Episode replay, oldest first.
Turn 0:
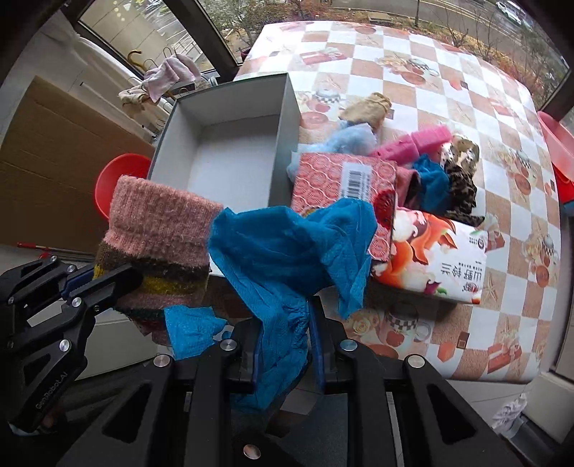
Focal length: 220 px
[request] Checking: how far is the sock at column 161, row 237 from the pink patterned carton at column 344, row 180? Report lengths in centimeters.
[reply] That's roughly 13.1 cm.
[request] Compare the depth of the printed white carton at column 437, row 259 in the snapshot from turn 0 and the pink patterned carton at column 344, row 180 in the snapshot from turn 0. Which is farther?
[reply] Looks like the printed white carton.
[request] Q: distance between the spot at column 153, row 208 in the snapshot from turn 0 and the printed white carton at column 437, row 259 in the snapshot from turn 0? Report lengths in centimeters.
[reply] Close to 26.2 cm.
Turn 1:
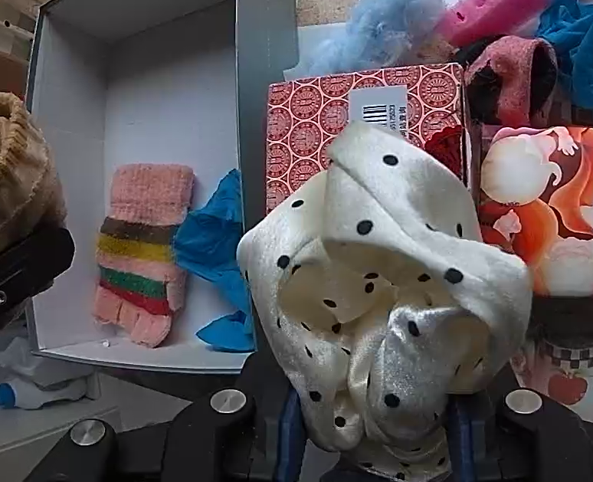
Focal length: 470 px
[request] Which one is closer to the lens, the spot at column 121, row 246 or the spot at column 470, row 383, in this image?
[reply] The spot at column 470, row 383.
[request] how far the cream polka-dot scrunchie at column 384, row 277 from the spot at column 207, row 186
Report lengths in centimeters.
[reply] Close to 29.5 cm.
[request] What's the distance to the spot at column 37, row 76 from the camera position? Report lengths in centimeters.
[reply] 33.0 cm, roughly.
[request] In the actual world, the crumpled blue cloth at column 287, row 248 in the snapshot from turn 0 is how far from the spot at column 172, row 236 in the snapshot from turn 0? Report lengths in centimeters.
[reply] Looks like 7.8 cm.
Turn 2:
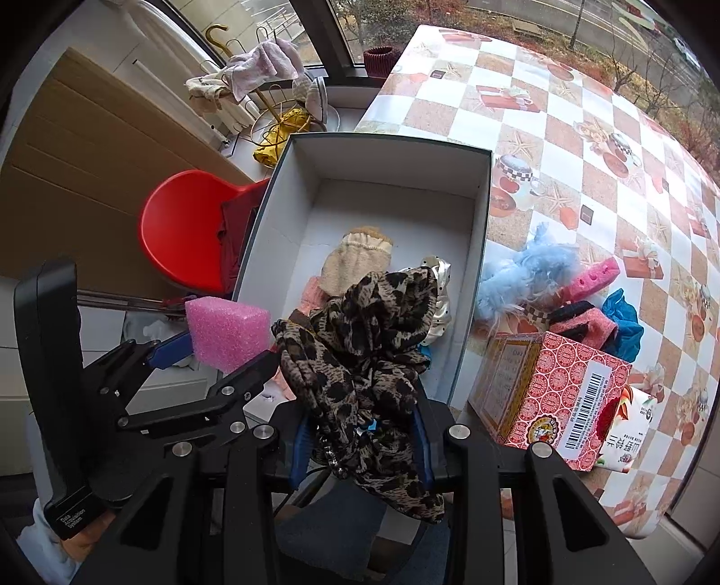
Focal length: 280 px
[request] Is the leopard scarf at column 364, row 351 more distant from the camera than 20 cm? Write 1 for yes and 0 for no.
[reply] 0
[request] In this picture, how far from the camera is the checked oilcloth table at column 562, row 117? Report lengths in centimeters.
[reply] 26.5 cm, roughly.
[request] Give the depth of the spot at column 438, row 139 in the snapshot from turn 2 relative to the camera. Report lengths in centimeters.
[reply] 30.8 cm or so.
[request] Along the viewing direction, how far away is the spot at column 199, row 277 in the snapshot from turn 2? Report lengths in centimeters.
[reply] Estimated at 56.4 cm.
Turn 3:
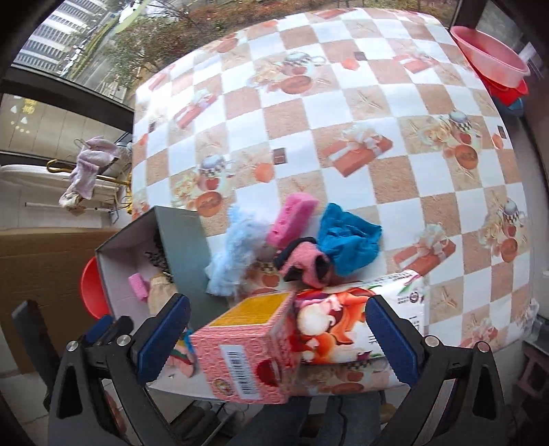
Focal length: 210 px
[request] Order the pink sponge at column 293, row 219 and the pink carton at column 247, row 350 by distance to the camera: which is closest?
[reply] The pink carton is the nearer one.
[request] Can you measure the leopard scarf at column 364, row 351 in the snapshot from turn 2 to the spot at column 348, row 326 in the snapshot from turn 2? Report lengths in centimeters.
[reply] About 1.1 cm, straight-line.
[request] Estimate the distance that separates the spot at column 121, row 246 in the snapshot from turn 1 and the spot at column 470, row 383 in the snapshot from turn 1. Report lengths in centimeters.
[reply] About 33.2 cm, straight-line.
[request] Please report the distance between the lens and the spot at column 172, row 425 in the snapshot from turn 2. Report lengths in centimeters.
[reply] Looks like 10.4 cm.
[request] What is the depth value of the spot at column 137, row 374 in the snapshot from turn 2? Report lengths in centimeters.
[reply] 13.7 cm or so.
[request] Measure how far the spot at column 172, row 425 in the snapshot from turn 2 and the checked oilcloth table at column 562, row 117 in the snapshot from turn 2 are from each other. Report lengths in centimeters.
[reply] It's about 55.2 cm.
